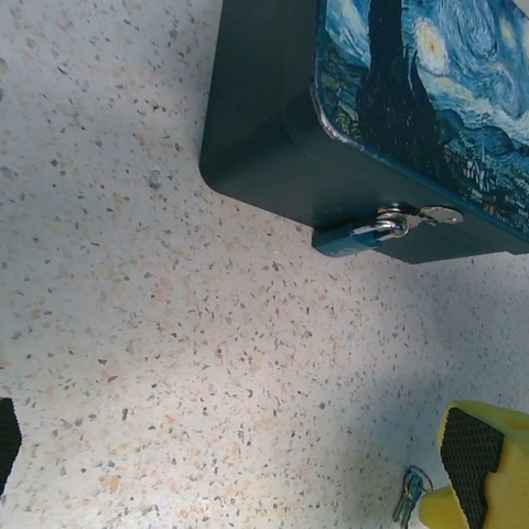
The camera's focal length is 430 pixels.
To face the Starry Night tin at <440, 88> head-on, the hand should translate 85 millimetres to the right and 58 millimetres up.
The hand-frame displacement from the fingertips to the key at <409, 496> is 106 millimetres to the right, 156 millimetres down and 91 millimetres forward.
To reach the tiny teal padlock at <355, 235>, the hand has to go right.
